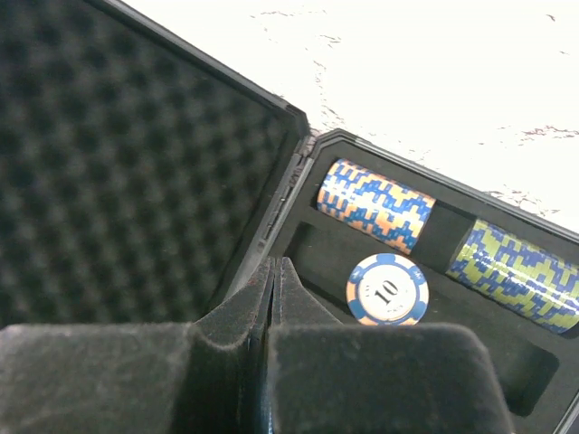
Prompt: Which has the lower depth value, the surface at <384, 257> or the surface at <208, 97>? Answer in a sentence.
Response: Between the surface at <384, 257> and the surface at <208, 97>, the one more in the foreground is the surface at <384, 257>.

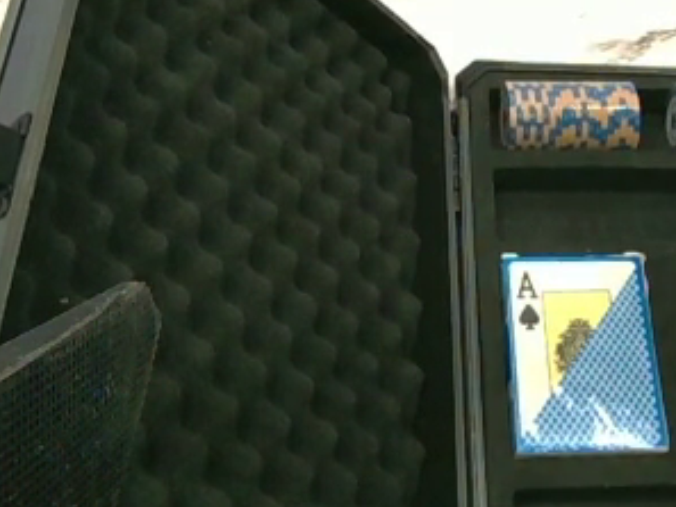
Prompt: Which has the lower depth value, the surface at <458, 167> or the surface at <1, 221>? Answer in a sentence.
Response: Between the surface at <458, 167> and the surface at <1, 221>, the one more in the foreground is the surface at <1, 221>.

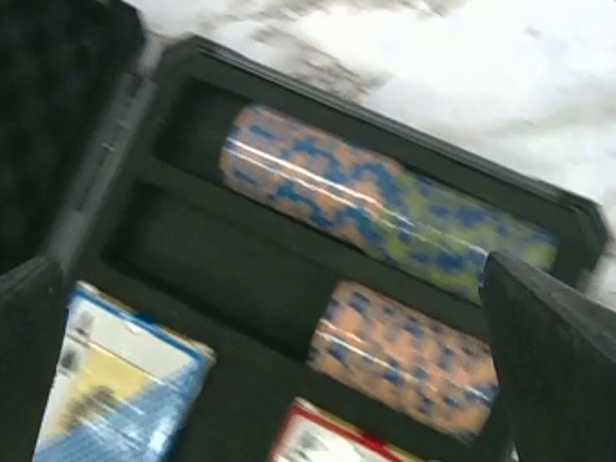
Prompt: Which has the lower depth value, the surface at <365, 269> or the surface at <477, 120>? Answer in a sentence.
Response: Between the surface at <365, 269> and the surface at <477, 120>, the one more in the foreground is the surface at <365, 269>.

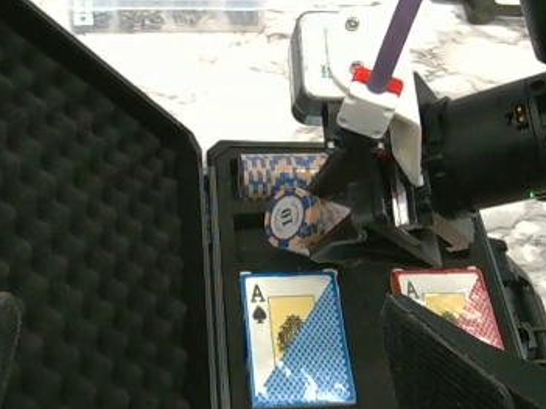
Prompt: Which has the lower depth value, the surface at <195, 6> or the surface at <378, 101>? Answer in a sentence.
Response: Between the surface at <195, 6> and the surface at <378, 101>, the one more in the foreground is the surface at <378, 101>.

